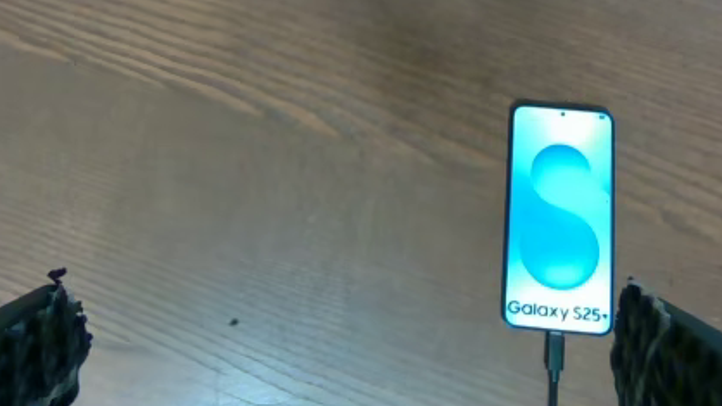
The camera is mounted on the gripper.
hand lateral shift for the phone seen at (560, 216) - 5.7 inches to the right
approach-axis distance from fingertips to the phone seen at (560, 216) - 10.1 inches
